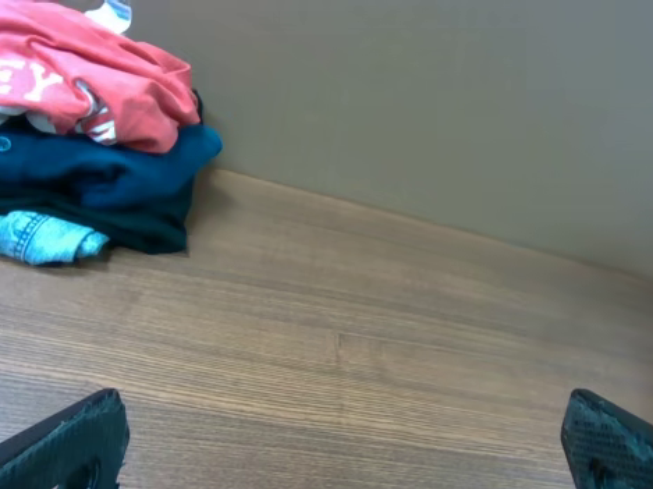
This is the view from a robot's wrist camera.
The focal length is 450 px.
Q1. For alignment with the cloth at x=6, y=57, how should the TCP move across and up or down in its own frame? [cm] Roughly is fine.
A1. 27 cm to the left, 5 cm up.

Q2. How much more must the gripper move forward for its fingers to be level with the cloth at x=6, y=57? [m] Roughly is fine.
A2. 0.30 m.

